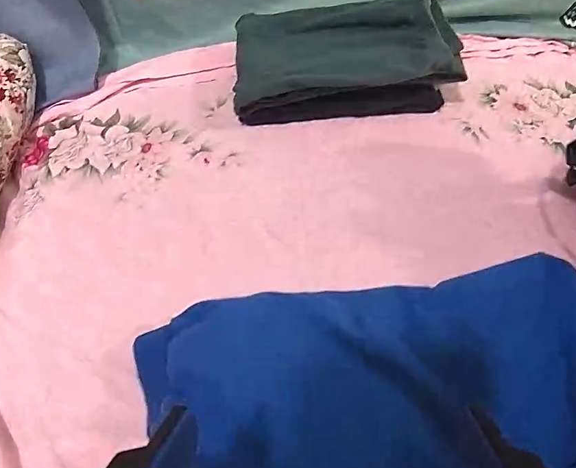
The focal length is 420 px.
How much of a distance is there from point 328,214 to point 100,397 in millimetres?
237

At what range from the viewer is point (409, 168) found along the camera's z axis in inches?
15.63

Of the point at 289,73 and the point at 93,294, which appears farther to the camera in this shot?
the point at 289,73

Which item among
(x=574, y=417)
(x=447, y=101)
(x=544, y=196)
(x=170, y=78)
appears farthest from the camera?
(x=170, y=78)

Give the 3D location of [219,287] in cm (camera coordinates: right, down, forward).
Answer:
(-5.3, 4.0, 32.2)

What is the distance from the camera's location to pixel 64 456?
0.774ft

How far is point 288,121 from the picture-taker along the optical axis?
471 mm

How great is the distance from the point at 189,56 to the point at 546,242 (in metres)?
0.539

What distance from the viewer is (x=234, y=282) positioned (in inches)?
12.72

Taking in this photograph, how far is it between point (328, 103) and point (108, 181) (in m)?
0.258

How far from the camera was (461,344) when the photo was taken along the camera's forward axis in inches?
9.18

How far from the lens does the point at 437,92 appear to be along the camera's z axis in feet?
1.505

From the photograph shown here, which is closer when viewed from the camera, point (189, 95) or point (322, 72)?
point (322, 72)

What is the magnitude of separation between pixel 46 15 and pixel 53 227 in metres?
0.368

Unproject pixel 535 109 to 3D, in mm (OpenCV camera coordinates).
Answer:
(312, -173, 461)

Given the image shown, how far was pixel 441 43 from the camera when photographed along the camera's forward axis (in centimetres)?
40.8

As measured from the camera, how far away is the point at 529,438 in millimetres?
188

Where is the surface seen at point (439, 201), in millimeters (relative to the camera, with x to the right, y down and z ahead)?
(135, -32, 360)

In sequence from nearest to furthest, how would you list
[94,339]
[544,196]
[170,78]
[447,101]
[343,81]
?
[94,339], [544,196], [343,81], [447,101], [170,78]

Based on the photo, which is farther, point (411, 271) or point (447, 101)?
point (447, 101)

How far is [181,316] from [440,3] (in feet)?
1.995

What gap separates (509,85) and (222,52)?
0.410 m

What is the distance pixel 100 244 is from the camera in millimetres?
377
